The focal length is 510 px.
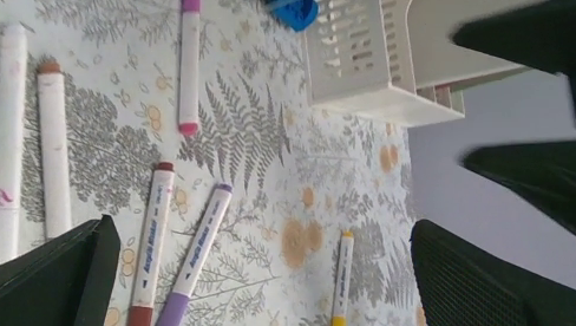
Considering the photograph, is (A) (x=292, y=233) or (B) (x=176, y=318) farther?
(A) (x=292, y=233)

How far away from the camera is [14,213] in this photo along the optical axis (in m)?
0.235

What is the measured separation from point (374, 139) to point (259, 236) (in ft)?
1.005

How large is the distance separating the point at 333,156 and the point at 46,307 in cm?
47.8

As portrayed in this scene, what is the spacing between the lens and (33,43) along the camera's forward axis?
26.7cm

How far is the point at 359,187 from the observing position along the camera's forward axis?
2.036 feet

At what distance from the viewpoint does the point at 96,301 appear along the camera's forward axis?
0.129 meters

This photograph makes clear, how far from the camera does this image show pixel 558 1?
0.251 meters

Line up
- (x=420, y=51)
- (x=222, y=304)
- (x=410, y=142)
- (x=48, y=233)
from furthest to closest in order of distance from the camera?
(x=410, y=142) → (x=420, y=51) → (x=222, y=304) → (x=48, y=233)

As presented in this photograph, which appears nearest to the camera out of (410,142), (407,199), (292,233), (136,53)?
(136,53)

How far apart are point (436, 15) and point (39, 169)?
0.455 m

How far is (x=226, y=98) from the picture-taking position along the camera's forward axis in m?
0.410

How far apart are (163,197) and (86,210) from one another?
0.174 ft

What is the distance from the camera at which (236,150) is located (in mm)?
413

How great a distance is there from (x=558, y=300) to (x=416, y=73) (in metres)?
0.521

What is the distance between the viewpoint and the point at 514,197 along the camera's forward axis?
2.603 ft

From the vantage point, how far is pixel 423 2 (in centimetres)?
57.3

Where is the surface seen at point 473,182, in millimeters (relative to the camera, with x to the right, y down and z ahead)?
(297, 31, 825)

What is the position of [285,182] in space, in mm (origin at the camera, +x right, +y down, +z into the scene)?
(-3, 18, 473)

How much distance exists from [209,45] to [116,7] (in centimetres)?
9.3

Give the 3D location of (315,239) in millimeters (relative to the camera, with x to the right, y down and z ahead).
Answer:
(27, 76, 510)

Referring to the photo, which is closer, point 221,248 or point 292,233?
point 221,248

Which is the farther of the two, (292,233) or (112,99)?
(292,233)
